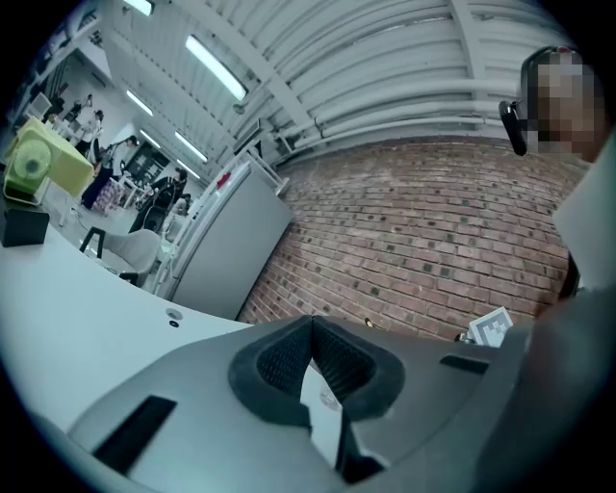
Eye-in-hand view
Question: What distance separates the spot at pixel (314, 282) from the spot at pixel (206, 329)?
(A) 600 millimetres
(B) 408 millimetres
Answer: A

Question: What is the depth value of the spot at pixel (314, 282)?
(A) 850 millimetres
(B) 415 millimetres
Answer: A

Question: Hey, which is nearer the camera, the spot at pixel (206, 329) or the spot at pixel (239, 169)?
(A) the spot at pixel (206, 329)
(B) the spot at pixel (239, 169)
Answer: A

Question: Could you estimate how far the spot at pixel (307, 223) is from the camera?
(A) 1857 millimetres
(B) 1155 millimetres
Answer: B

Question: Who is nearer to the camera, the spot at pixel (334, 211) or the spot at pixel (192, 181)?
(A) the spot at pixel (192, 181)
(B) the spot at pixel (334, 211)
Answer: B

Question: How far off is the spot at pixel (429, 321) from whoever took this picture?
(A) 249 millimetres
(B) 804 millimetres
(C) 448 millimetres
Answer: C

